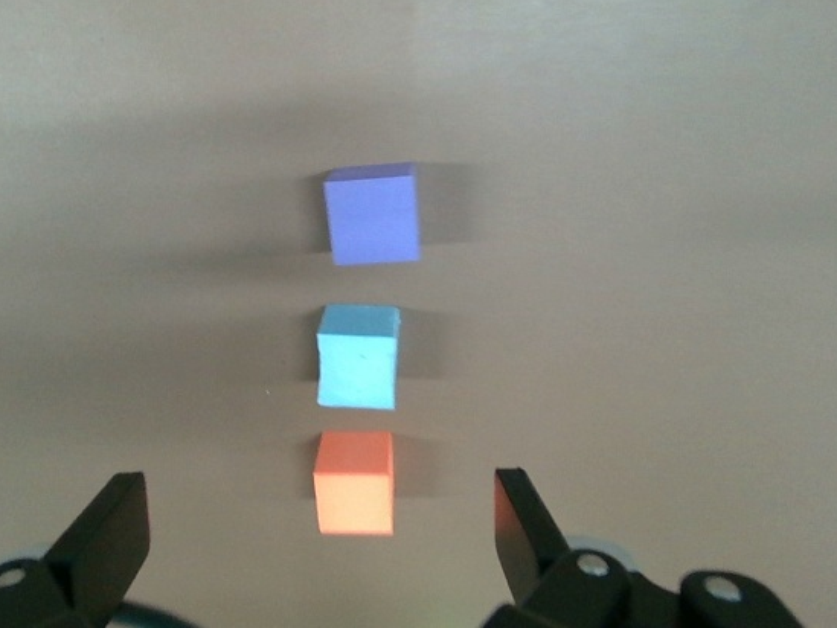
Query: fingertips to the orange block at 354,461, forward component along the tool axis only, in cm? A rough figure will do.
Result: About 32 cm
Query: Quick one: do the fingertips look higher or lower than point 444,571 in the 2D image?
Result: Higher
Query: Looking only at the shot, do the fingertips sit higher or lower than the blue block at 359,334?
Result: Lower
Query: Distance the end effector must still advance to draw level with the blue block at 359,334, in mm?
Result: About 279 mm
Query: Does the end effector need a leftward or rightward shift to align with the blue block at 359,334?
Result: Right
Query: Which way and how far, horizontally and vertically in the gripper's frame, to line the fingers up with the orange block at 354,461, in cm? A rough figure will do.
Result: 1 cm to the right, 14 cm down
